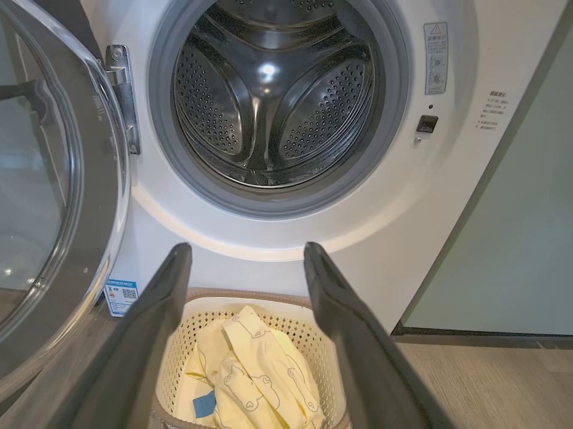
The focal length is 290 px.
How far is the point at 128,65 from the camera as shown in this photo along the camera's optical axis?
0.327 metres

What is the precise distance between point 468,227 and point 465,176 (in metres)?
0.097

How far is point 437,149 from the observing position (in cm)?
41.7

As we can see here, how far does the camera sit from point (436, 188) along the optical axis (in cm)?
43.6

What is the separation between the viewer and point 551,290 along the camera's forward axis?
59.0cm

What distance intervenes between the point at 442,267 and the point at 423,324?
0.161 m

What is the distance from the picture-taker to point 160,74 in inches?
13.34

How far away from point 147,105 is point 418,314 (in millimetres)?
605

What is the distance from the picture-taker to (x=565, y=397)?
0.647 metres

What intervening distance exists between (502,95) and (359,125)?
16.6 centimetres

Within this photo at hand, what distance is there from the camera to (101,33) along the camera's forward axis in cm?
30.5

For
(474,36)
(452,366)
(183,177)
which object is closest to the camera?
(474,36)

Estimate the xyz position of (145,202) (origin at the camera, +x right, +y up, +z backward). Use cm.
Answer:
(-21.7, 1.7, -43.0)

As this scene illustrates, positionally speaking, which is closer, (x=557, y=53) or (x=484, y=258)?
(x=557, y=53)

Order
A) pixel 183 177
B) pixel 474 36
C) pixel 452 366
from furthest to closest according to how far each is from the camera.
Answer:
pixel 452 366 → pixel 183 177 → pixel 474 36

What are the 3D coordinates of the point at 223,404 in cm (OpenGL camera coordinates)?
(-9.4, -28.6, -43.2)

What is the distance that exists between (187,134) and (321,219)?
0.802 feet

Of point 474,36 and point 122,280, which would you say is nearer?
point 474,36

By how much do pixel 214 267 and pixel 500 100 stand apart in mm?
467

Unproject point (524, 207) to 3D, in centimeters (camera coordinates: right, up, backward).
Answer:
(35.4, 1.0, -46.8)

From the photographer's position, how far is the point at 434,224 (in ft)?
1.559

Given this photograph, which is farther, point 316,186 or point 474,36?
point 316,186

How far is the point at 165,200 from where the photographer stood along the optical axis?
0.440m
